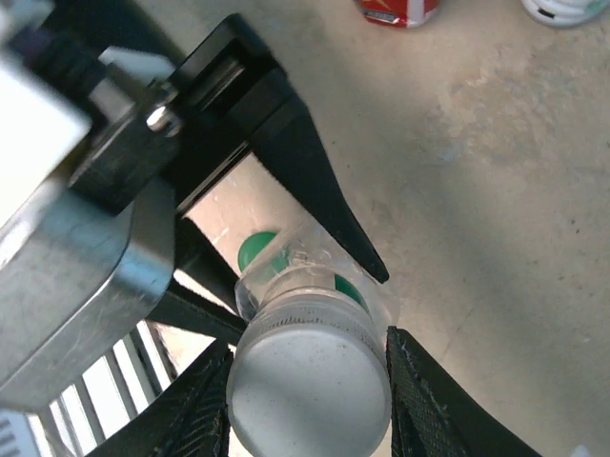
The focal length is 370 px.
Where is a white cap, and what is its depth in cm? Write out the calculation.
Position in the image: (308, 389)
Endpoints: (230, 375), (387, 375)
Size in the image = 387 − 230 = 157 px
True size ≈ 3.3 cm
Depth = focal length × true size / size in the image = 370 × 3.3 / 157 = 7.8 cm
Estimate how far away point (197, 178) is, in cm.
11.2
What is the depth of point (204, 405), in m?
0.07
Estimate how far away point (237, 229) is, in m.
0.28
